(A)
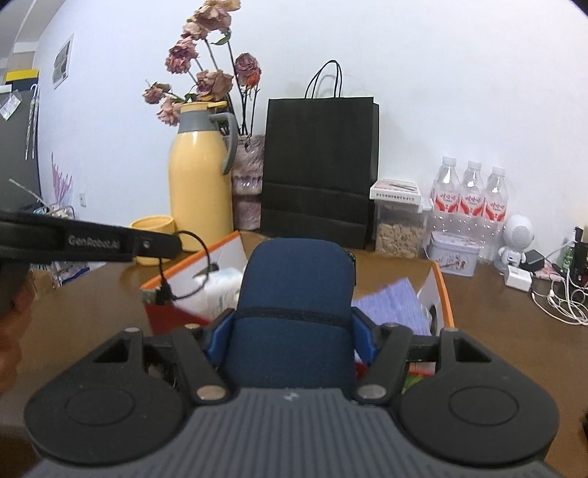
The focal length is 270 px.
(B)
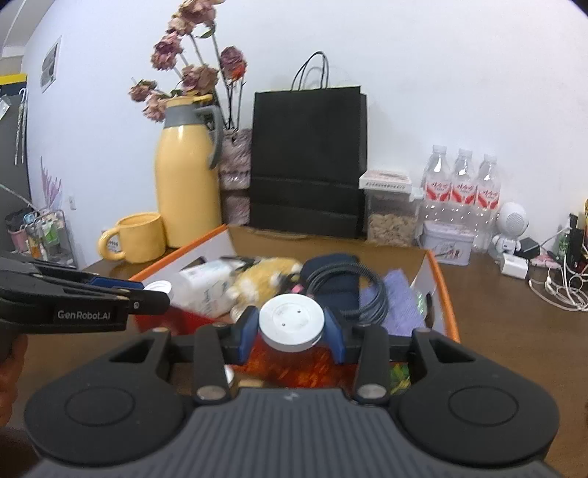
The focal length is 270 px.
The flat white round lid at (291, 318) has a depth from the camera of 13.2 centimetres.
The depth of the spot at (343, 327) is 10.6 centimetres.
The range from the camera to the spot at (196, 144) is 49.0 centimetres.
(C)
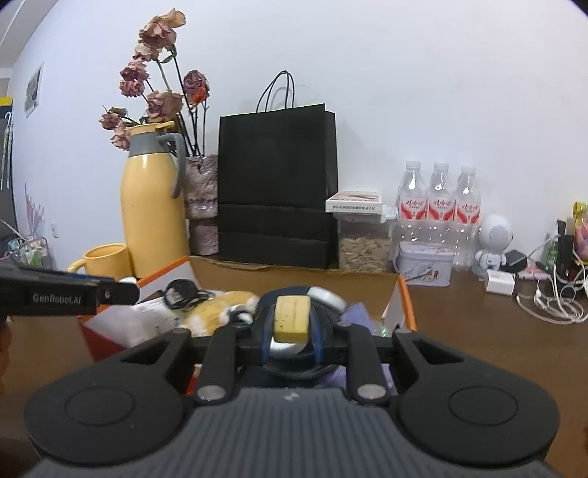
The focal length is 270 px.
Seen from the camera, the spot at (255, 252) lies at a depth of 58.7 centimetres.
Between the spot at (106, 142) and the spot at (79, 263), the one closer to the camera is the spot at (79, 263).
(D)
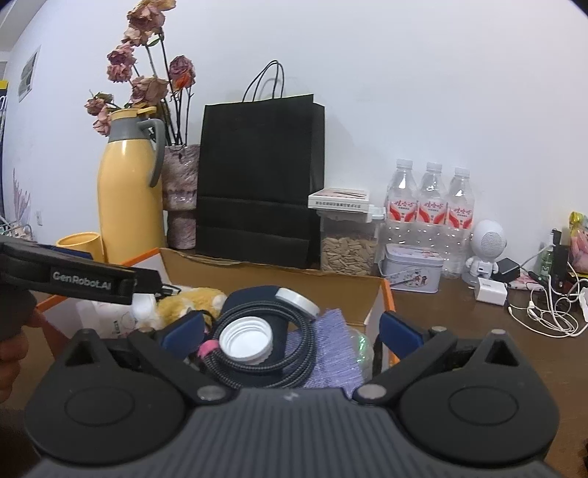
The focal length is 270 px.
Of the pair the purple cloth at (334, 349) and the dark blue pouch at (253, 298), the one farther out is the dark blue pouch.
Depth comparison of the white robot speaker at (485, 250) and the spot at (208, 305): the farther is the white robot speaker at (485, 250).
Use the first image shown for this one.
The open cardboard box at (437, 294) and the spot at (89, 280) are 58.2 centimetres apart.
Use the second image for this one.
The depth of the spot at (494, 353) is 24.5 centimetres.
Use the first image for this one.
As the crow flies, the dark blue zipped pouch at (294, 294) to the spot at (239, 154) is 55.0 centimetres.
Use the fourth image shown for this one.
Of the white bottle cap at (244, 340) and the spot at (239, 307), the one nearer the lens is the white bottle cap at (244, 340).
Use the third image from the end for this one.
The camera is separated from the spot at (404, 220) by 50.8 centimetres.
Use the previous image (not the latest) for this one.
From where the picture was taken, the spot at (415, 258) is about 45.9 centimetres away.
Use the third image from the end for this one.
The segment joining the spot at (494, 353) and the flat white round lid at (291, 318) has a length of 28.5 centimetres.
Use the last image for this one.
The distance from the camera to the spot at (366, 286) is 31.8 centimetres.
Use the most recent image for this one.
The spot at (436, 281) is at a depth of 43.0 centimetres.
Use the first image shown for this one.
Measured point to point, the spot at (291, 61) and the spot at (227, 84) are 20.8 centimetres apart.
